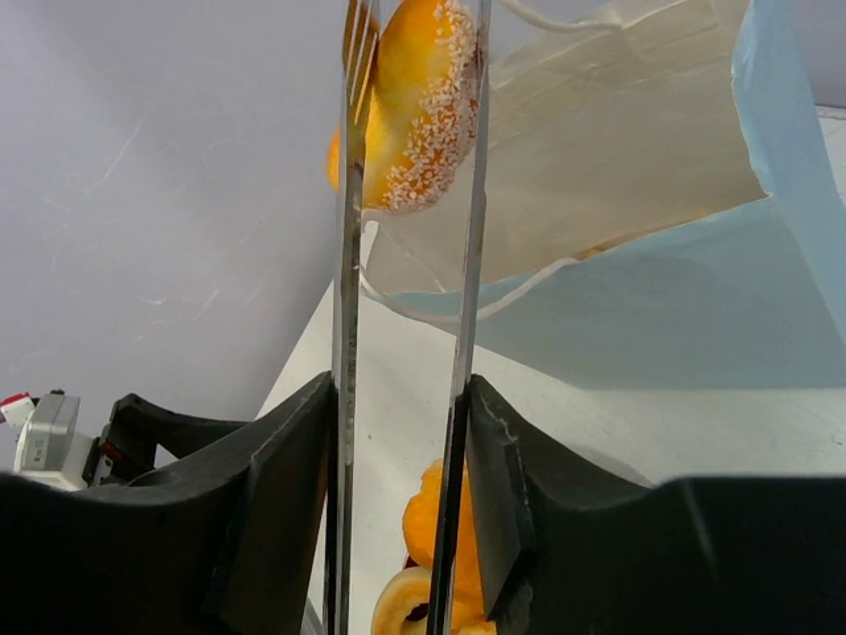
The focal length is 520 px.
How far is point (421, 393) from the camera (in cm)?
61.9
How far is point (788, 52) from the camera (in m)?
0.21
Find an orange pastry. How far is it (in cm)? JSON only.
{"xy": [421, 125], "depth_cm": 13.4}
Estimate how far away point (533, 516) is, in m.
0.07
